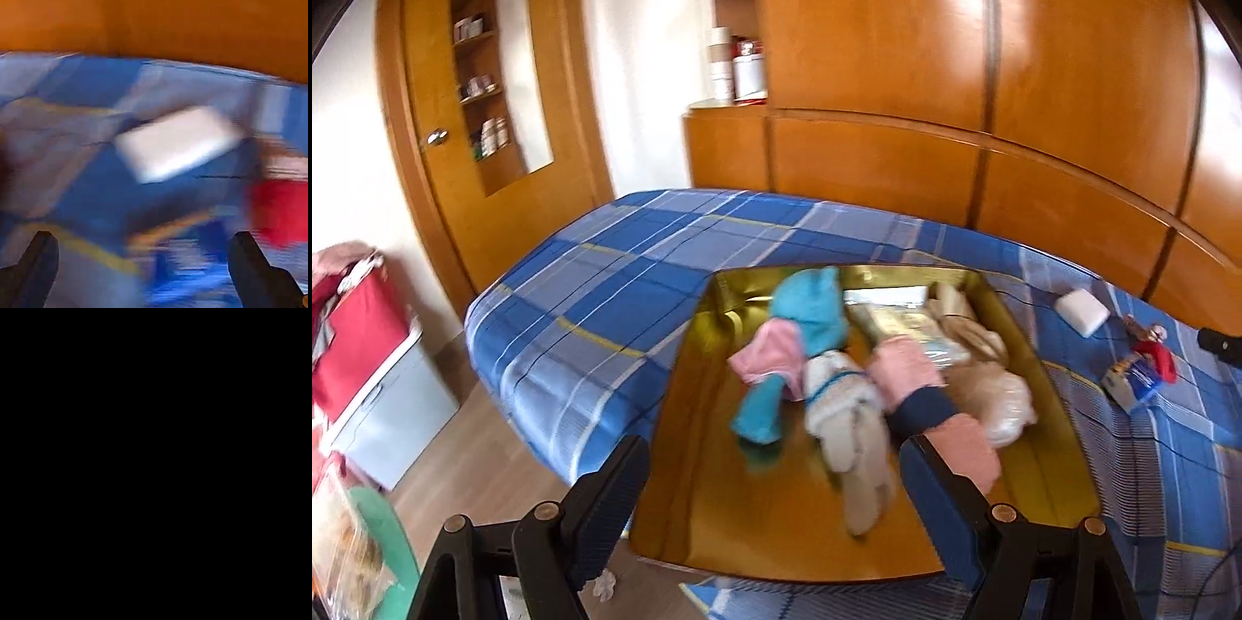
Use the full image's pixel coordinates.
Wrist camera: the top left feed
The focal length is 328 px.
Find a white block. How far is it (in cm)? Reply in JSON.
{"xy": [179, 141], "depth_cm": 30.0}
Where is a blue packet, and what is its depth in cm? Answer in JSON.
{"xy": [186, 274], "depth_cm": 19.4}
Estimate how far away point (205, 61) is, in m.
0.45
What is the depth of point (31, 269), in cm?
8.9
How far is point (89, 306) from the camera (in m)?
0.21
